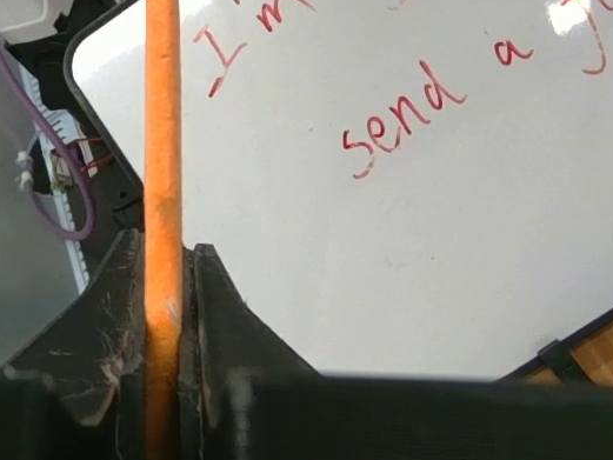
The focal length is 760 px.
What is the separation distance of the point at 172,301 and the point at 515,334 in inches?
14.46

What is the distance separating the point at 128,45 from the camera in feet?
1.408

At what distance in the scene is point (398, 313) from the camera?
44.2 centimetres

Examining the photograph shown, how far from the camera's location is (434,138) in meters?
0.437

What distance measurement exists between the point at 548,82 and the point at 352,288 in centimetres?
15.6

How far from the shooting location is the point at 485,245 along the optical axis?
1.446ft

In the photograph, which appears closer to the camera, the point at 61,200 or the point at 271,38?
the point at 271,38

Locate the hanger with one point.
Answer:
[154, 8]

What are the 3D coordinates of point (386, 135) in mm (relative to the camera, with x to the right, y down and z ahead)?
(43, -54, 436)

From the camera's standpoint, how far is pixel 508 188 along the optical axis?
0.439 m

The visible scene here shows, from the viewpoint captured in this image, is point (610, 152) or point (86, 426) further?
point (610, 152)

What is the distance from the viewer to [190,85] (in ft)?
1.417

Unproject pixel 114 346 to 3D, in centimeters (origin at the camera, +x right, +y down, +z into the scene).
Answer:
(-2.3, 1.4, 8.8)

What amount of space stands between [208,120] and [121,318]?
0.346 meters

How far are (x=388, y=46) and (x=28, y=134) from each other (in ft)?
1.375

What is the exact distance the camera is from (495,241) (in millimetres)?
441

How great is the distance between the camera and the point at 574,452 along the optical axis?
0.116 ft

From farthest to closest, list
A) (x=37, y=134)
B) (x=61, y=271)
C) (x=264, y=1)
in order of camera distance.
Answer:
(x=37, y=134) → (x=61, y=271) → (x=264, y=1)
